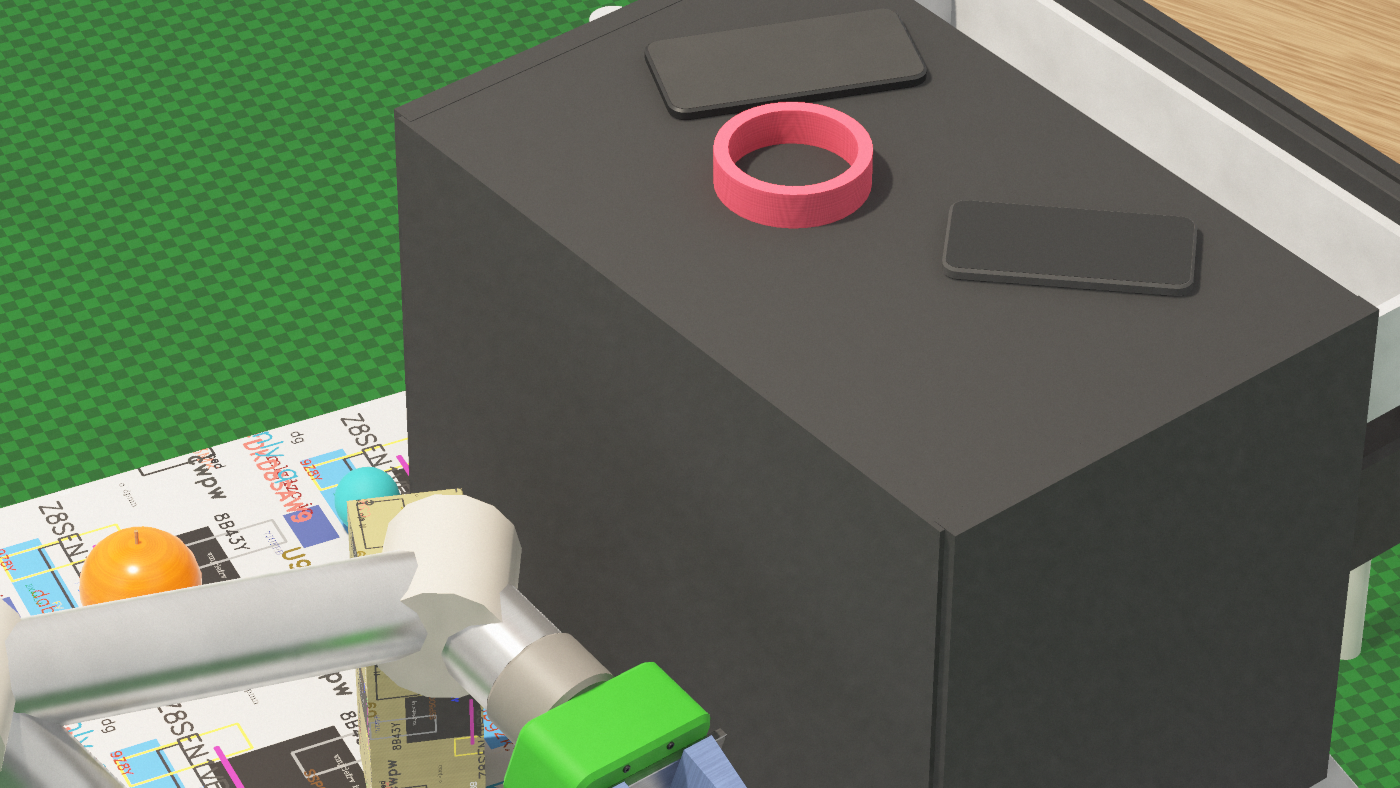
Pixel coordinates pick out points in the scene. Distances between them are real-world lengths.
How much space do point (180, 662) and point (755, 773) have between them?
0.415 meters

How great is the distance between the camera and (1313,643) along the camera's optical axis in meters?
2.944

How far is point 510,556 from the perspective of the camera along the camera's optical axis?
110.01 inches

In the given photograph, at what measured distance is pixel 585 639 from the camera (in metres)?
3.025

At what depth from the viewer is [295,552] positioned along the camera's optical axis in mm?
3195

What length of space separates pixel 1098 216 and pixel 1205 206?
68mm

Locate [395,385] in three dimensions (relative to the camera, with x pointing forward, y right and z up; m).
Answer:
(4.448, -0.273, 0.008)

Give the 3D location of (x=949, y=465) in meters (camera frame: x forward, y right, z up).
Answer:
(2.698, 0.136, -0.039)

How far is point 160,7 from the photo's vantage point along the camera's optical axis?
4919 millimetres

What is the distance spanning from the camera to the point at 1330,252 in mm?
2982

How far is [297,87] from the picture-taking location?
15.787 ft

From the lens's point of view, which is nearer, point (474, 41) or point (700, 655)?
point (700, 655)

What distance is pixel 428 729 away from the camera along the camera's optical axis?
2.953 m

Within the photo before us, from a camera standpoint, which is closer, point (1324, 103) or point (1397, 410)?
point (1397, 410)

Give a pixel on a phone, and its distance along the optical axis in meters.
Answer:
[784, 63], 2.984 meters

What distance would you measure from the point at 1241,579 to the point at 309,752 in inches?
23.39

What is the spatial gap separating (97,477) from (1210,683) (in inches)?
65.87

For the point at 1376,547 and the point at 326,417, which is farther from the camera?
the point at 326,417
